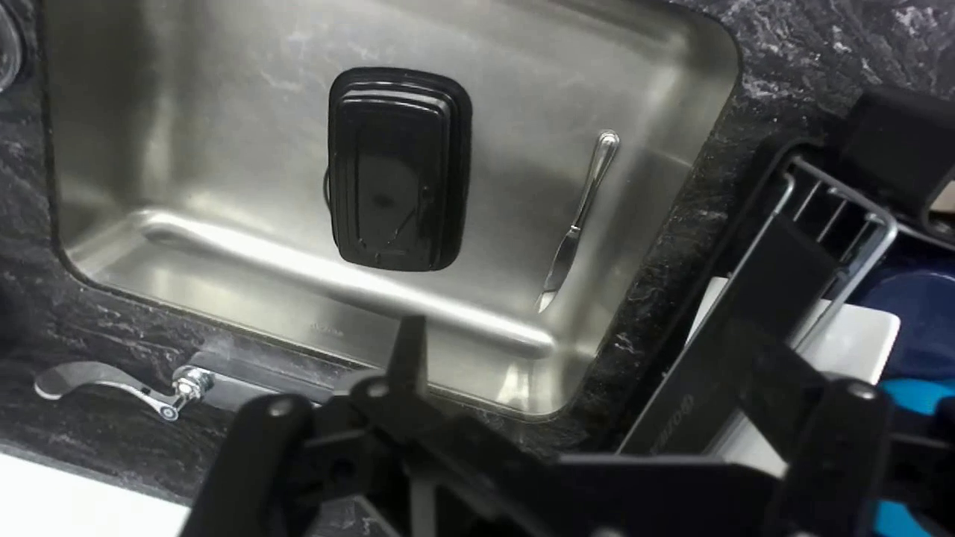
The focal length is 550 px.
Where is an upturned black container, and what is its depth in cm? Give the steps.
Position in the image: (396, 171)
Endpoints: (392, 270), (402, 68)
Apparent size = √((402 − 392)² + (270 − 68)²) = 202 px
Real size ≈ 21.9 cm
Distance from the camera = focal length × real size ÷ apparent size = 550 × 21.9 ÷ 202 = 59.6 cm
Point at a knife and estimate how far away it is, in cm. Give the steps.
Position in the image: (578, 223)
Endpoints: (547, 307), (612, 130)
Apparent size = √((612 − 547)² + (307 − 130)²) = 189 px
Real size ≈ 22.2 cm
Distance from the camera = focal length × real size ÷ apparent size = 550 × 22.2 ÷ 189 = 64.6 cm
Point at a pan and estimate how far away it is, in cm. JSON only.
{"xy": [922, 391], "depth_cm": 29.2}
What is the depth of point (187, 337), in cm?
59.0
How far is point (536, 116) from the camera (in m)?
0.562
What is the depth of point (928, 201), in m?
0.269
